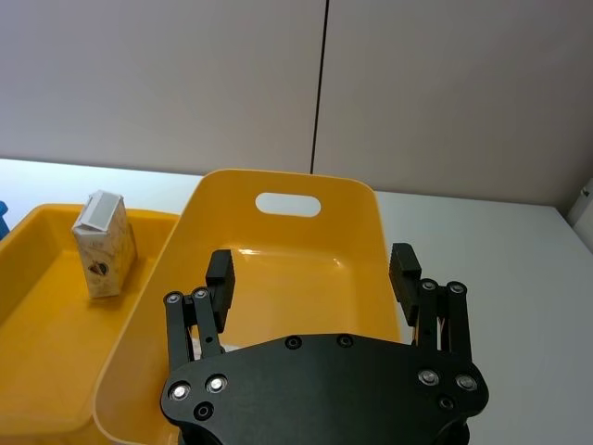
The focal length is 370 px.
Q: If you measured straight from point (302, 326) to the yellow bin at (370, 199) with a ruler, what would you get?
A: Roughly 15.8 centimeters
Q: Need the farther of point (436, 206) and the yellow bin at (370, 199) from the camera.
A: Point (436, 206)
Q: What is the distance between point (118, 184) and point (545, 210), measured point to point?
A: Roughly 67.4 centimeters
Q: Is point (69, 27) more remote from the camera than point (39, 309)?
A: Yes
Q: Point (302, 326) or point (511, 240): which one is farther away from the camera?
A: Point (511, 240)
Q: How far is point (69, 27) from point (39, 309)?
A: Roughly 35.5 centimeters
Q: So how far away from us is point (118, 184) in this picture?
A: Roughly 57.7 centimeters
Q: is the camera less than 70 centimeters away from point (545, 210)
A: Yes
